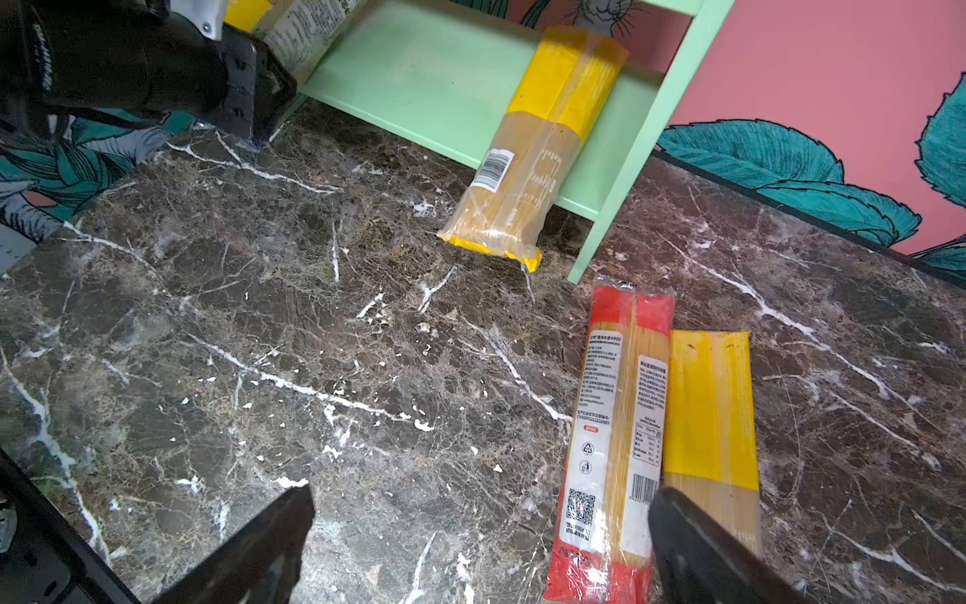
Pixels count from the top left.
1. From the camera's view, does the red-ended pack seen at 601,560 add to the count of things on the gripper's right side?
yes
2. If you spun the picture half a turn, which of the yellow-wrapped pack seen at 494,225 or the red-ended pack seen at 601,560 would sit lower in the frame?
the yellow-wrapped pack
